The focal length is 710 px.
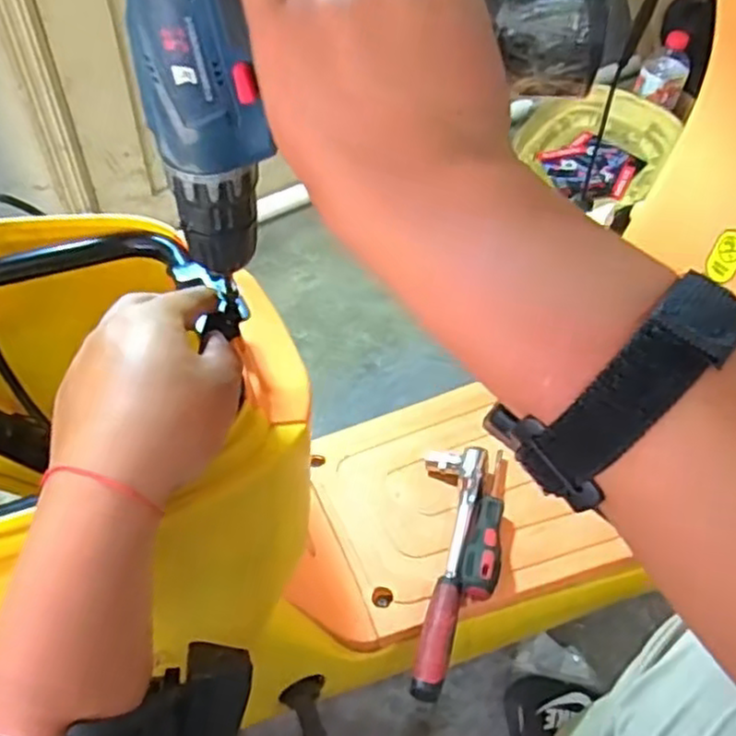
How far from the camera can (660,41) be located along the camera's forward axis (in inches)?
58.34

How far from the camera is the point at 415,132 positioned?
0.781 ft

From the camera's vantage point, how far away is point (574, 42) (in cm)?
26.0

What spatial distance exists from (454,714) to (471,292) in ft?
2.403

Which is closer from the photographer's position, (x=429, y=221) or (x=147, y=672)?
(x=429, y=221)

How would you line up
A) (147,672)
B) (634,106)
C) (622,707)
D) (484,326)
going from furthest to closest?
(634,106) > (622,707) > (147,672) > (484,326)

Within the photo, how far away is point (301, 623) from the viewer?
0.582 metres

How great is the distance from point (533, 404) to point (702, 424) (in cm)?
4.9

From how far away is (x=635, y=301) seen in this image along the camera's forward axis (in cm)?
20.4

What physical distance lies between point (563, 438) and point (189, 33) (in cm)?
21.2

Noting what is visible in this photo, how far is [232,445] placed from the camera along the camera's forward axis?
376 millimetres

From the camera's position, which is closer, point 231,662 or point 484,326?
point 484,326

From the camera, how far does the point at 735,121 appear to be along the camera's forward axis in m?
0.631

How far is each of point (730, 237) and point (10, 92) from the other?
0.899 meters

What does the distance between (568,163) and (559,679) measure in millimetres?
980

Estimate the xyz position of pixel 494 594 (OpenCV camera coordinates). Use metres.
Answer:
(0.116, 0.207, 0.646)

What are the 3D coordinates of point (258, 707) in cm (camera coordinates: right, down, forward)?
(-8.8, 27.5, 57.2)

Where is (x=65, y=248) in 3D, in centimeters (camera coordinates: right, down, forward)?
(-20.8, -8.2, 49.3)

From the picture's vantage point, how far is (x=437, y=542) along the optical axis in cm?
68.2

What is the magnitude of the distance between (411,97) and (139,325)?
0.171 meters

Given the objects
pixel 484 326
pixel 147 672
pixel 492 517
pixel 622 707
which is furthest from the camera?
pixel 492 517

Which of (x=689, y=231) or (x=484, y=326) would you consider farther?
(x=689, y=231)

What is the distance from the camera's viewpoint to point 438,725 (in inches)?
32.15
